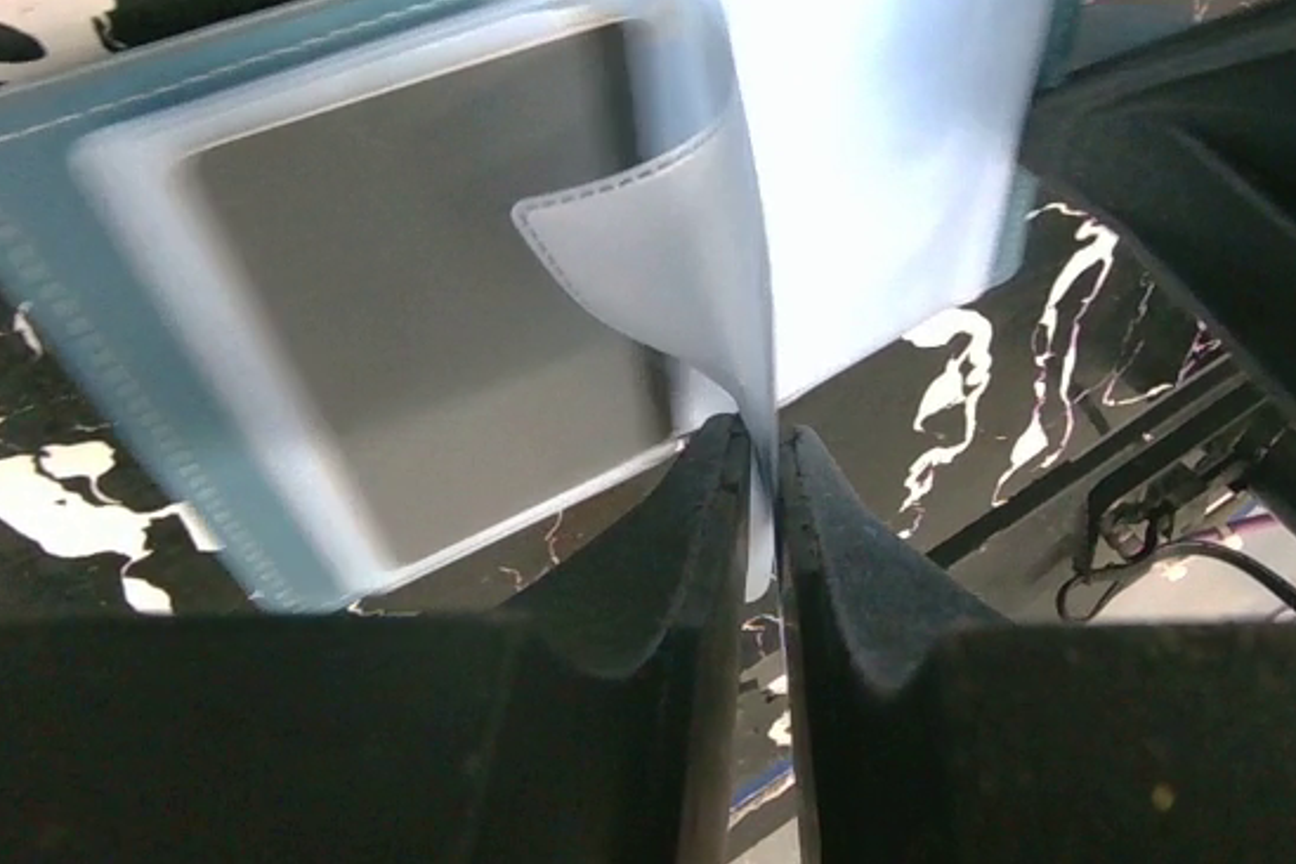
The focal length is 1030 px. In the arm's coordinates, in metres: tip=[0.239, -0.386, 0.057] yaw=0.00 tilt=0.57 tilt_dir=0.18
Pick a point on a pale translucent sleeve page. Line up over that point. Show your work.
Pale translucent sleeve page: pixel (704, 249)
Spot straight below the gripper: (674, 331)
Error right in the image ~ 0.006 m
Error up in the image ~ 0.015 m
Image right, in the arm's axes = (cos(yaw), sin(yaw)) = (cos(0.00), sin(0.00)) = (1.000, 0.000)
Image up, in the arm's axes = (-sin(yaw), cos(yaw)) = (0.000, 1.000)
Move = error right * image right + error up * image up = 0.006 * (1.000, 0.000) + 0.015 * (0.000, 1.000) = (0.006, 0.015) m
Goal = tip + move = (0.239, -0.386) + (0.006, 0.015) = (0.245, -0.371) m
Distance to move = sqrt(0.006**2 + 0.015**2) = 0.016 m
Lined up to begin with (within 0.02 m)? 0.016 < 0.02, so yes
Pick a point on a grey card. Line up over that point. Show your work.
Grey card: pixel (395, 308)
Spot straight below the gripper: (674, 331)
Error right in the image ~ -0.039 m
Error up in the image ~ 0.021 m
Image right, in the arm's axes = (cos(yaw), sin(yaw)) = (cos(0.00), sin(0.00)) = (1.000, 0.000)
Image up, in the arm's axes = (-sin(yaw), cos(yaw)) = (0.000, 1.000)
Move = error right * image right + error up * image up = -0.039 * (1.000, 0.000) + 0.021 * (0.000, 1.000) = (-0.039, 0.021) m
Goal = tip + move = (0.239, -0.386) + (-0.039, 0.021) = (0.200, -0.365) m
Distance to move = sqrt((-0.039)**2 + 0.021**2) = 0.044 m
Lined up to begin with (within 0.02 m)? 0.044 >= 0.02, so no
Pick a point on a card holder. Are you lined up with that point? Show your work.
Card holder: pixel (79, 249)
Spot straight below the gripper: (674, 331)
Error right in the image ~ -0.068 m
Error up in the image ~ 0.045 m
Image right, in the arm's axes = (cos(yaw), sin(yaw)) = (cos(0.00), sin(0.00)) = (1.000, 0.000)
Image up, in the arm's axes = (-sin(yaw), cos(yaw)) = (0.000, 1.000)
Move = error right * image right + error up * image up = -0.068 * (1.000, 0.000) + 0.045 * (0.000, 1.000) = (-0.068, 0.045) m
Goal = tip + move = (0.239, -0.386) + (-0.068, 0.045) = (0.171, -0.341) m
Distance to move = sqrt((-0.068)**2 + 0.045**2) = 0.082 m
Lined up (within 0.02 m)? 0.082 >= 0.02, so no
